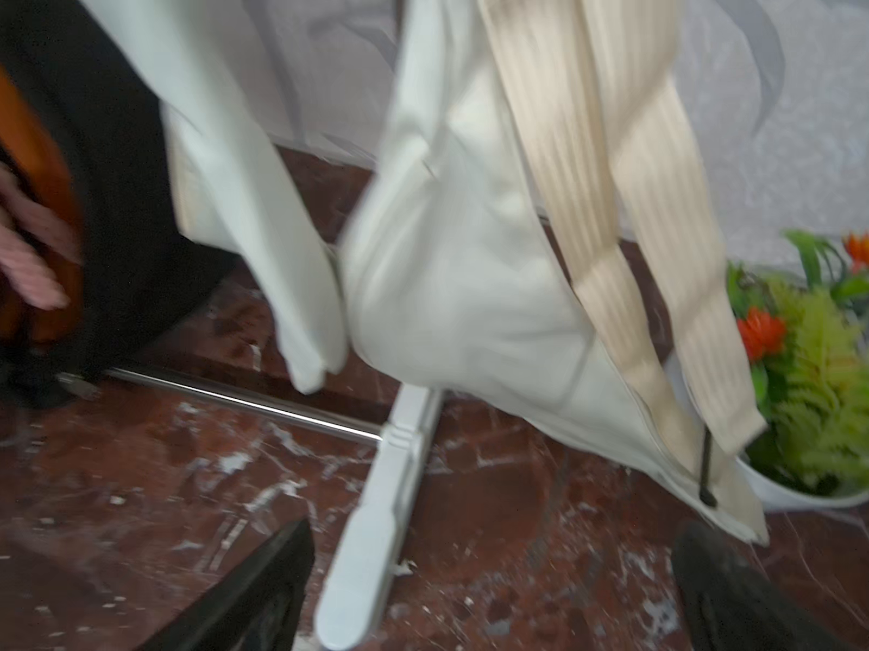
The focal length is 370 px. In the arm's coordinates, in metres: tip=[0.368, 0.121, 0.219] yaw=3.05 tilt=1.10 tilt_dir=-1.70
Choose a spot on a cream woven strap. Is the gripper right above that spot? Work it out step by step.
Cream woven strap: at (583, 55)
Spot straight below the gripper: (470, 588)
Offset right in the picture ≈ 0.020 m
Offset up in the picture ≈ 0.103 m
Picture right, in the arm's axes = (cos(yaw), sin(yaw)) = (cos(3.05), sin(3.05)) = (-0.996, 0.091)
Picture up, in the arm's axes = (-sin(yaw), cos(yaw)) = (-0.091, -0.996)
Move = offset right · picture right + offset up · picture up = 0.020 · (-0.996, 0.091) + 0.103 · (-0.091, -0.996) = (-0.029, -0.101) m
Target = tip + move = (0.368, 0.121) + (-0.029, -0.101) = (0.339, 0.020) m
Distance to move = √((-0.029)² + (-0.101)²) = 0.105 m
Lined up (within 0.02 m)? 0.105 ≥ 0.02, so no
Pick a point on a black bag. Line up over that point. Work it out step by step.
Black bag: at (151, 274)
Spot straight below the gripper: (470, 588)
Offset right in the picture ≈ -0.259 m
Offset up in the picture ≈ 0.182 m
Picture right, in the arm's axes = (cos(yaw), sin(yaw)) = (cos(3.05), sin(3.05)) = (-0.996, 0.091)
Picture up, in the arm's axes = (-sin(yaw), cos(yaw)) = (-0.091, -0.996)
Move = offset right · picture right + offset up · picture up = -0.259 · (-0.996, 0.091) + 0.182 · (-0.091, -0.996) = (0.241, -0.205) m
Target = tip + move = (0.368, 0.121) + (0.241, -0.205) = (0.609, -0.084) m
Distance to move = √(0.241² + (-0.205)²) = 0.316 m
Lined up to begin with (within 0.02 m)? 0.316 ≥ 0.02, so no
